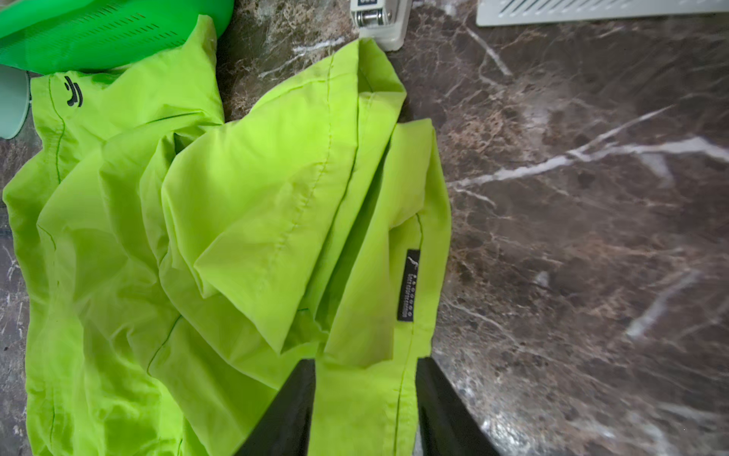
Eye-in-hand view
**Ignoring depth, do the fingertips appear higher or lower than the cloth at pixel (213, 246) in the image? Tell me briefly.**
The fingertips are lower in the image.

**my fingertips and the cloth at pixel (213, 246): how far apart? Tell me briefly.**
Distance from the claw tips to the cloth at pixel (213, 246) is estimated at 3.9 in.

